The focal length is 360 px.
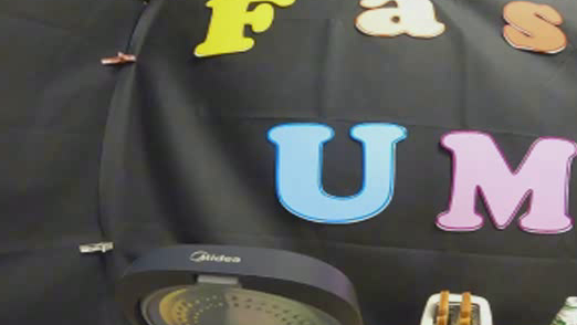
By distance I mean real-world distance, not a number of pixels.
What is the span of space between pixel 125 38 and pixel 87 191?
23.52 inches

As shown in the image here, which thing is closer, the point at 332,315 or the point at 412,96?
the point at 332,315

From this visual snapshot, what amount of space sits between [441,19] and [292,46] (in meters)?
0.405

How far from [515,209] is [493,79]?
14.67 inches

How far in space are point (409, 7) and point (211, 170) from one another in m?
0.731

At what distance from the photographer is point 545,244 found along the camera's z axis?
66.8cm

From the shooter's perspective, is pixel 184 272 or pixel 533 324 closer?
pixel 184 272

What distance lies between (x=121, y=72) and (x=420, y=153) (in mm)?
954

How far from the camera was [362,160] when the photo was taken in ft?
2.764

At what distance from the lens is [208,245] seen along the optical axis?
279mm

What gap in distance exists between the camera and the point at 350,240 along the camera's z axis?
836mm

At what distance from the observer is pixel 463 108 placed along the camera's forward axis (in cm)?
77.5

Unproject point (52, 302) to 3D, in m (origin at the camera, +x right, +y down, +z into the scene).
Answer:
(-0.739, 0.440, 0.819)

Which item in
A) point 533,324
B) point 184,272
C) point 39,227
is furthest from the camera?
point 39,227

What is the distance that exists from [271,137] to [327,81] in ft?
0.712

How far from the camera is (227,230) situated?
91.8 cm

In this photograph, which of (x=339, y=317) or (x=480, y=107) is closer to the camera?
(x=339, y=317)

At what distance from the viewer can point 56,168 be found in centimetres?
88.6

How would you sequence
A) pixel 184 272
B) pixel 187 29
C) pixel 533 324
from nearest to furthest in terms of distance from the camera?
pixel 184 272 < pixel 533 324 < pixel 187 29

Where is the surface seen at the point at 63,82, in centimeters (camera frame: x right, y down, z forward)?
(-68.6, -29.9, 89.3)

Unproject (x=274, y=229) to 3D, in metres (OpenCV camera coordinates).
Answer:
(-0.037, 0.194, 0.888)

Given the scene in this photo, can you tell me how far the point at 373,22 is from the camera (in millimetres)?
850

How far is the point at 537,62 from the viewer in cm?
71.7
